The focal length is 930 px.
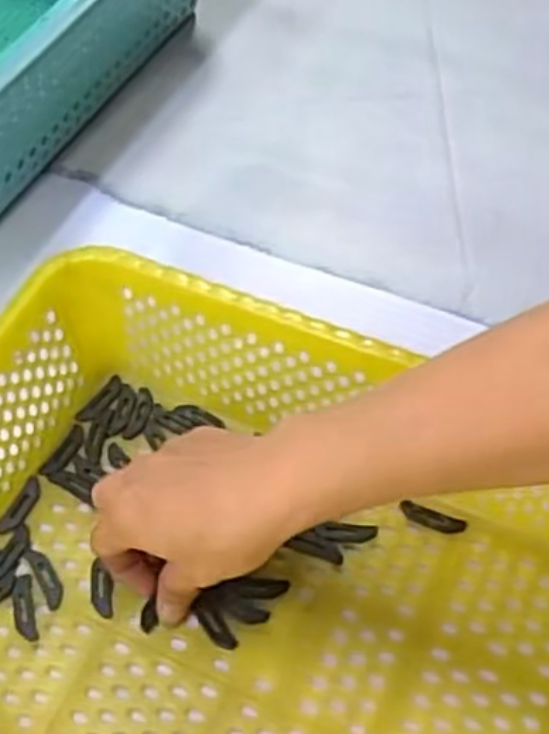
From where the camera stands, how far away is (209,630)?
46.0cm

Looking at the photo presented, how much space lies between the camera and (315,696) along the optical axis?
442 mm

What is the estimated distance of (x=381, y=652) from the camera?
45.3 centimetres

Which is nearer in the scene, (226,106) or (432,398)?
(432,398)

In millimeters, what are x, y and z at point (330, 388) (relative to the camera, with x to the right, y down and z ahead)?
(29, 11, 481)

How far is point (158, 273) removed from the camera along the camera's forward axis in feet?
1.607

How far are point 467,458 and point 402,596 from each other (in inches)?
5.78

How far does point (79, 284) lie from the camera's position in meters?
0.494

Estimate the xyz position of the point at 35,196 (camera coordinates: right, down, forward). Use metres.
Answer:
(-0.164, -0.116, 0.633)

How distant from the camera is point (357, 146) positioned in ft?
2.224

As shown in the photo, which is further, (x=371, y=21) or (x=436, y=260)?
(x=371, y=21)

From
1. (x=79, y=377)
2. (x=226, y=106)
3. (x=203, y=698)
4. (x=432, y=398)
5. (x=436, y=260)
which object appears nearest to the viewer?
(x=432, y=398)

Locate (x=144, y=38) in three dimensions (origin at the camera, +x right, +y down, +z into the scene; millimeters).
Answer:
(-98, -248, 699)

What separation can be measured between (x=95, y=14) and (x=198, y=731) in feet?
1.505

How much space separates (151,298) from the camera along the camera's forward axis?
0.498 m

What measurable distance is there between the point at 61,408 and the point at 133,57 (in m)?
0.309

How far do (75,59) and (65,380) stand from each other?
242mm

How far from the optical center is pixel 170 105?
2.315 feet

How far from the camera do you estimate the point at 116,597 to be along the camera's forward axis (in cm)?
47.1

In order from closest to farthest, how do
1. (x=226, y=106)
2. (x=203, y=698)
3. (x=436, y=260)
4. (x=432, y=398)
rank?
(x=432, y=398), (x=203, y=698), (x=436, y=260), (x=226, y=106)

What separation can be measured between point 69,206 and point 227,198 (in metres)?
0.109

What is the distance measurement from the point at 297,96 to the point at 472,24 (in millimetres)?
169
